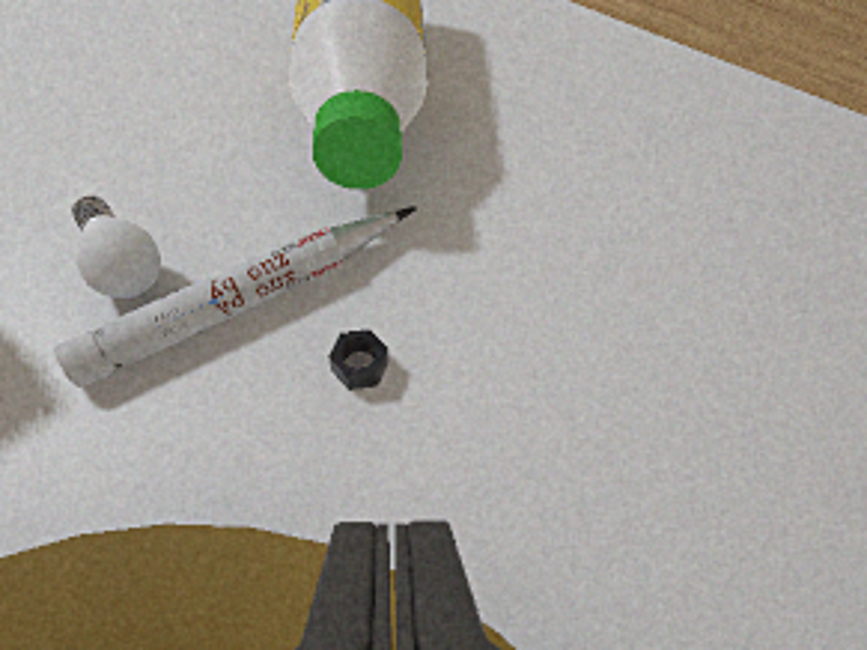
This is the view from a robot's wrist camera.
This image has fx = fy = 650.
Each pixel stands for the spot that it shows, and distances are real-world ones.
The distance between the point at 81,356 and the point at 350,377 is 7.9 cm.
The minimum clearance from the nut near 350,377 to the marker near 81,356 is 2.6 cm.
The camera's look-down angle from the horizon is 55°.
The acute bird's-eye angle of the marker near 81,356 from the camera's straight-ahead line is 54°.
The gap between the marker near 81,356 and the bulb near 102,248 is 0.8 cm.
